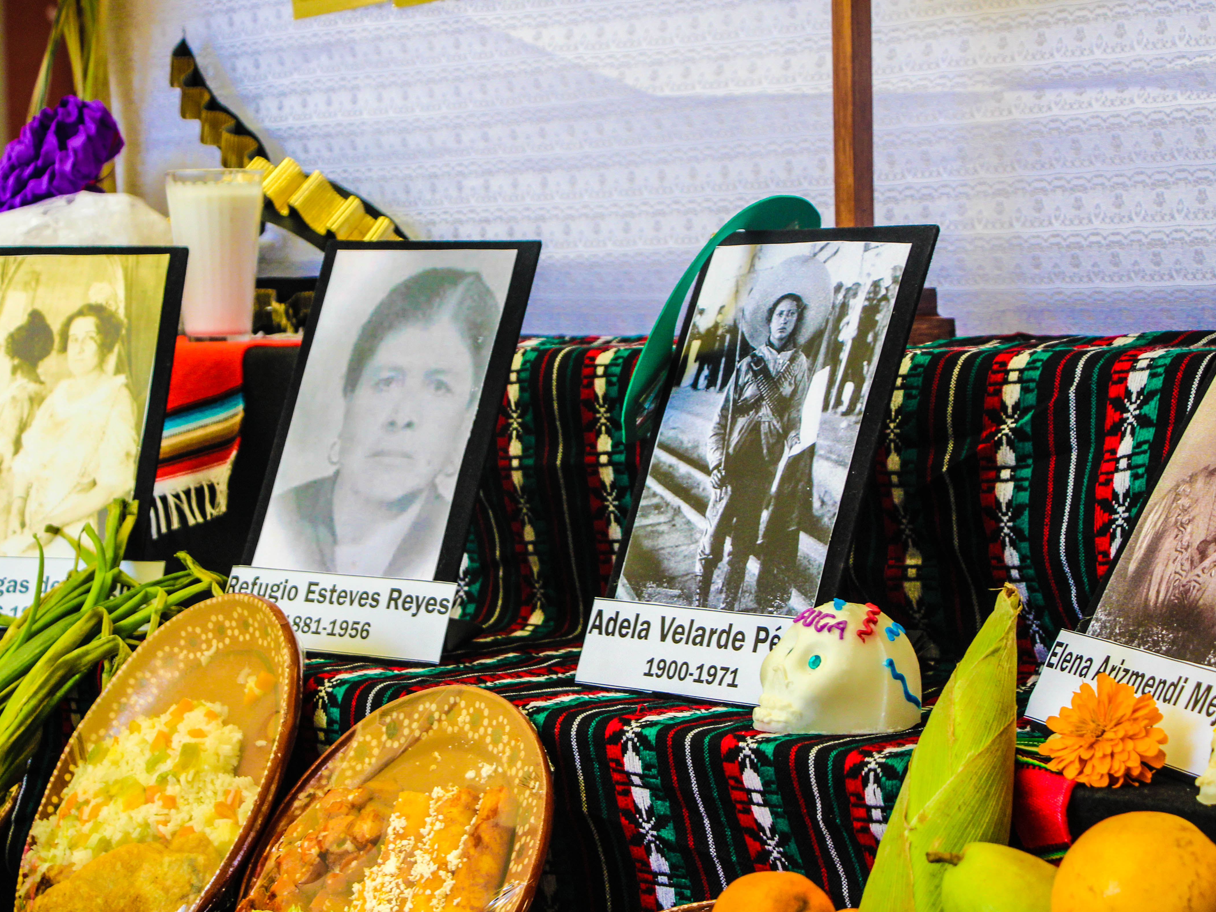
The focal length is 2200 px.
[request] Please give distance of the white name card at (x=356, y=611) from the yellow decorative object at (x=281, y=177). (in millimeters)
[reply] Roughly 696 mm.
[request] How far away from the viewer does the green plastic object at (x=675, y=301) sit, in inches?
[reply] Roughly 59.4 in.
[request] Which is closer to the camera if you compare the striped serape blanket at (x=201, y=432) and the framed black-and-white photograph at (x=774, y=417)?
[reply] The framed black-and-white photograph.
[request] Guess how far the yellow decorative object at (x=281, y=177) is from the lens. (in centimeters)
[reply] Roughly 211.6 cm.
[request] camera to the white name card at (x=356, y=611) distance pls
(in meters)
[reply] Roughly 1.535 m.
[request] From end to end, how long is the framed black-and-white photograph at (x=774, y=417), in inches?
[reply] Roughly 10.5 in.
